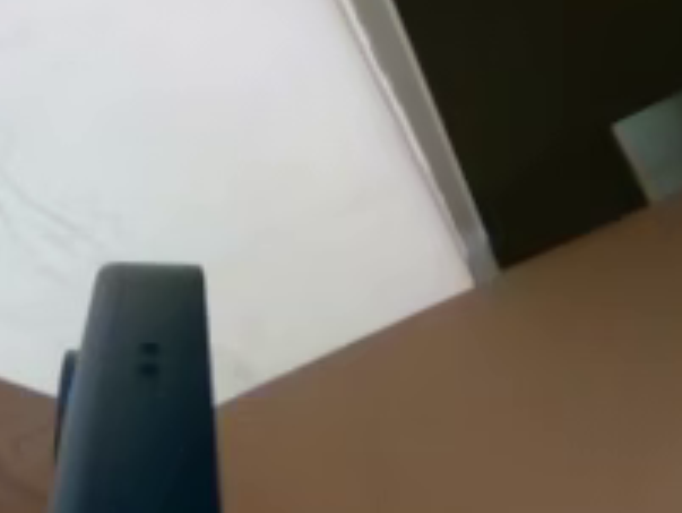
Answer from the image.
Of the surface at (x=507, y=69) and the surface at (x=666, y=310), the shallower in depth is the surface at (x=507, y=69).
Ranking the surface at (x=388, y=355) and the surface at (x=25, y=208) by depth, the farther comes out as the surface at (x=388, y=355).
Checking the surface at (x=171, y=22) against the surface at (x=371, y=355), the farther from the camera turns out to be the surface at (x=371, y=355).
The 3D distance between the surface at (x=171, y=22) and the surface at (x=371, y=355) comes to 61 cm.
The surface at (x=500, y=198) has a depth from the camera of 106 cm.
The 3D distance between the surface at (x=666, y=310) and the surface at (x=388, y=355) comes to 25 cm.
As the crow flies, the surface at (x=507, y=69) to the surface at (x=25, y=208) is 38 cm.
